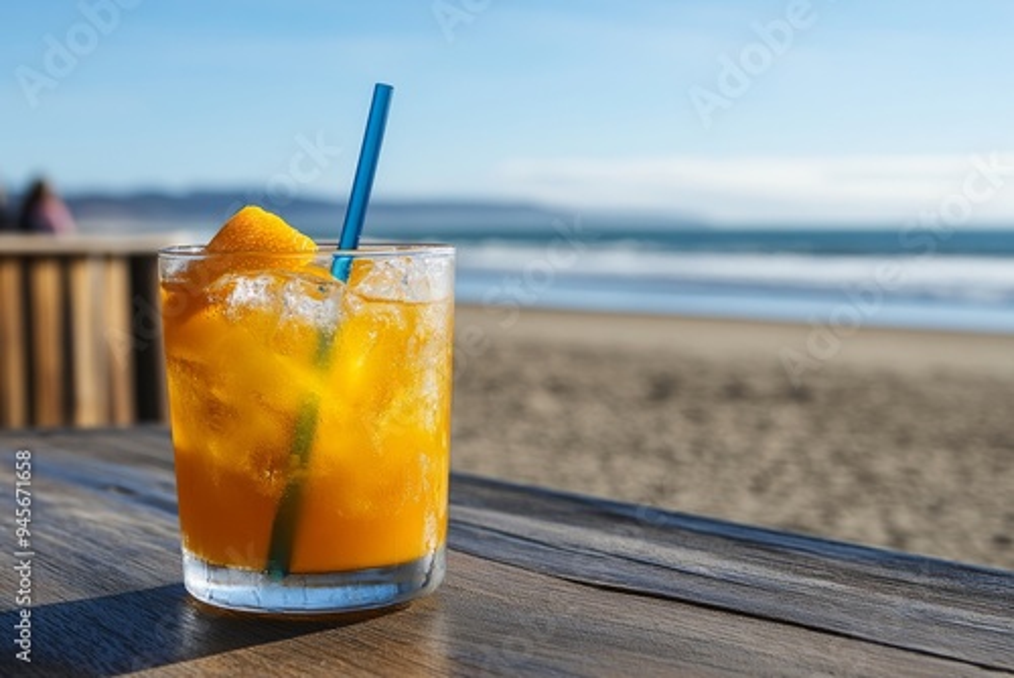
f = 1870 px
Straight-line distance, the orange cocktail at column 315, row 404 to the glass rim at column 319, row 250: 0.043 meters.
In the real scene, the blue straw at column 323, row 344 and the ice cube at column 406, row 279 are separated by 0.031 meters, point to point.
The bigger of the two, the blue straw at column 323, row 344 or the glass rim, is the blue straw.
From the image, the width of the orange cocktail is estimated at 0.078 meters.
